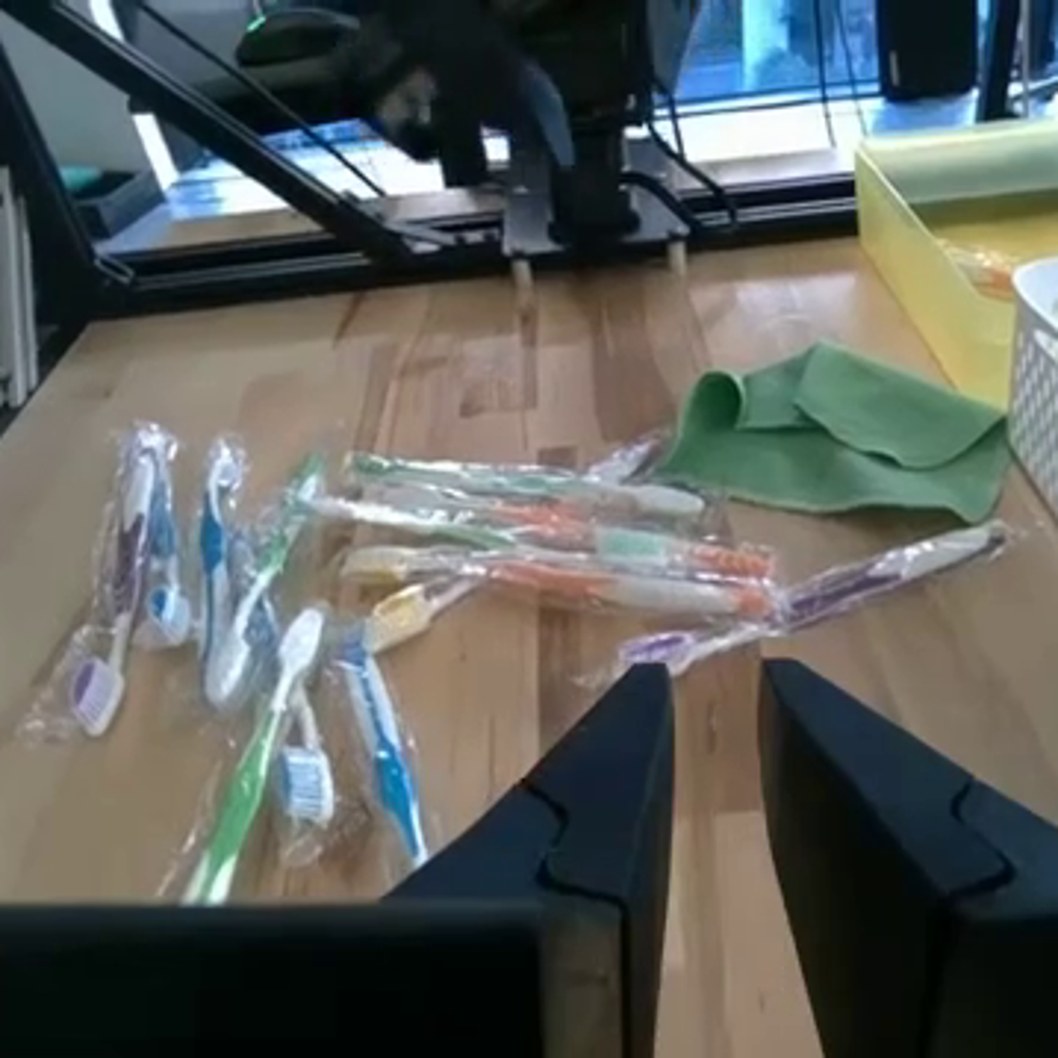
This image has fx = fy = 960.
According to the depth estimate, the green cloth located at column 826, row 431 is 474 mm from the camera.
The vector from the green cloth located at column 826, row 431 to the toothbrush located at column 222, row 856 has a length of 321 mm.
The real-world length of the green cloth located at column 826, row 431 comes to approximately 156 mm.
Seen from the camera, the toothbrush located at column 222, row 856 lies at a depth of 310 mm.
